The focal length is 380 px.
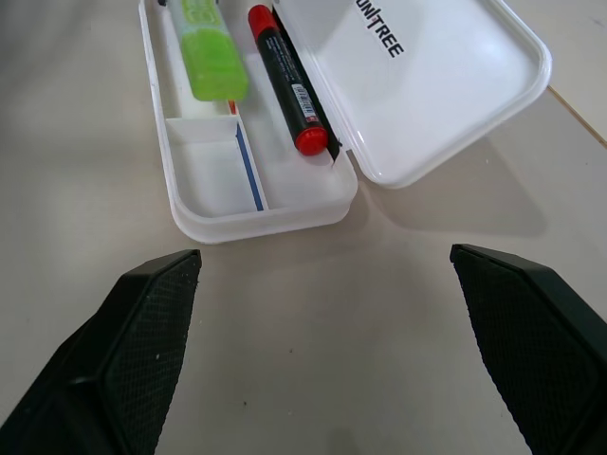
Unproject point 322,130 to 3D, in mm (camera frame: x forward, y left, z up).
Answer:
(185, -12, 48)

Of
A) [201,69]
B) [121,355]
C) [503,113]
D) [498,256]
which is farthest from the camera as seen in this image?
[201,69]

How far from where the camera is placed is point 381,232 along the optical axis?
7.48 inches

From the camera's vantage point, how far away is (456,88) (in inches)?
6.08

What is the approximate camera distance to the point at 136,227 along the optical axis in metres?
0.164

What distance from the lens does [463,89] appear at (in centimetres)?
15.2

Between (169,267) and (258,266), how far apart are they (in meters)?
0.087

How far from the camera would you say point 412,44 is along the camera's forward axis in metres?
0.174

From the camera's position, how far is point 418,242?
0.620 feet

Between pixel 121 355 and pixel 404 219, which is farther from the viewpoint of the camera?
pixel 404 219

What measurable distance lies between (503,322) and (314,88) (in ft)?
0.528

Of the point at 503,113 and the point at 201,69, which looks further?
the point at 201,69

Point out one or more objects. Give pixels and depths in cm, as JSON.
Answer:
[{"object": "tray", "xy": [255, 222], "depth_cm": 16.1}]

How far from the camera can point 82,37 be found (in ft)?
0.727

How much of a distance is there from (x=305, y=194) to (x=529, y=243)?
12.3 cm

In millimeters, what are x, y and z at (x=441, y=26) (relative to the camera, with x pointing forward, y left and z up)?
(164, -63, 89)

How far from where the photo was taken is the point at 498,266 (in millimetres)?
81
